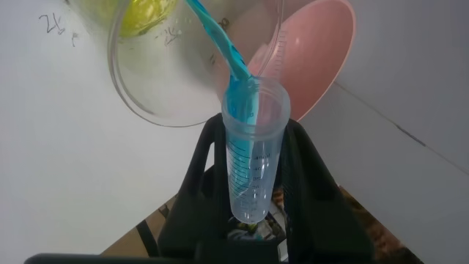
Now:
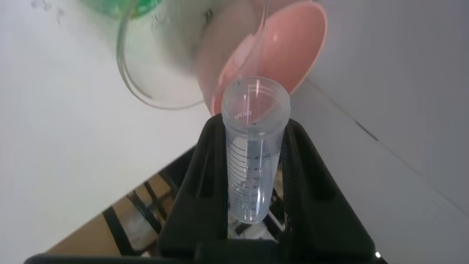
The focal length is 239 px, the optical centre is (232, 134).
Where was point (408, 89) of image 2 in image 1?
[461, 85]
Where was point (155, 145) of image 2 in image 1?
[179, 161]
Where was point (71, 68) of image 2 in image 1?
[88, 91]
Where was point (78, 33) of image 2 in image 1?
[91, 55]
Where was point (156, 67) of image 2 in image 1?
[173, 83]
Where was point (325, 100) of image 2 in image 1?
[358, 103]
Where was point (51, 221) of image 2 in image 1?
[82, 241]
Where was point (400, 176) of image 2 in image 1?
[457, 185]
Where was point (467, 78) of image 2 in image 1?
out of view
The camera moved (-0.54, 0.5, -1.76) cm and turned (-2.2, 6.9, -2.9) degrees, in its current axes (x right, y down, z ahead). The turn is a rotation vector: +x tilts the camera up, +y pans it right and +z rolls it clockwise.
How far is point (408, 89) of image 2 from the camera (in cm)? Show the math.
Match in image 1: (461, 85)
Lens distortion: small
With the camera's turn undone = (461, 85) rotated by (2.2, -6.9, 2.9) degrees = (415, 91)
Shift in x = 415 - 408 = 7 px, too small to triangulate
Depth by eye ≈ 28.8 cm
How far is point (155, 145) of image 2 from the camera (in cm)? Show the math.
Match in image 1: (179, 161)
Lens distortion: small
With the camera's turn undone = (179, 161) rotated by (2.2, -6.9, 2.9) degrees = (147, 149)
Shift in x = 147 - 155 = -8 px, too small to triangulate
Depth by eye ≈ 33.7 cm
